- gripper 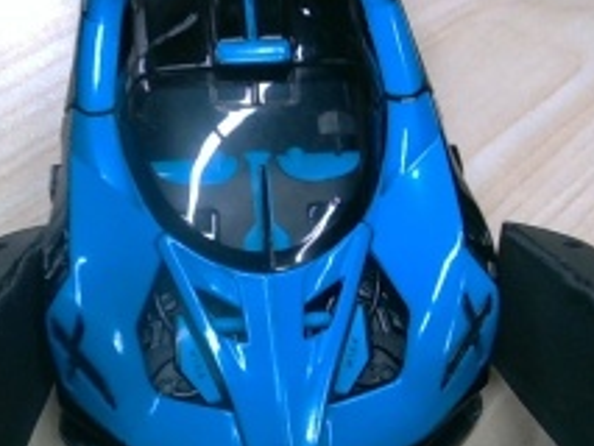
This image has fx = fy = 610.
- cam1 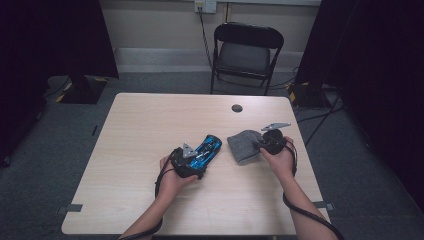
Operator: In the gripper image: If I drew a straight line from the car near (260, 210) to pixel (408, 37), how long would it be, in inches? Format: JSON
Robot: {"estimate_in": 1.6}
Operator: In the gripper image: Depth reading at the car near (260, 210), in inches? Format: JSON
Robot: {"estimate_in": 3.2}
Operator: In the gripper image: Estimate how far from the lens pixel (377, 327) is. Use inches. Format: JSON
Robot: {"estimate_in": 3.1}
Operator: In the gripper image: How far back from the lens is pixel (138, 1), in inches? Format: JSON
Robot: {"estimate_in": 3.6}
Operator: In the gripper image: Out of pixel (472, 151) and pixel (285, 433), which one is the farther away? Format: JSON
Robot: {"estimate": "pixel (472, 151)"}
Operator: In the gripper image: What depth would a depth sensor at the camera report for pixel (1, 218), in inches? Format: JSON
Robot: {"estimate_in": 4.5}
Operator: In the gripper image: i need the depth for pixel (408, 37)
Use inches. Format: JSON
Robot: {"estimate_in": 3.9}
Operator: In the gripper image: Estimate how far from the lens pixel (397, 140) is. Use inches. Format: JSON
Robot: {"estimate_in": 3.5}
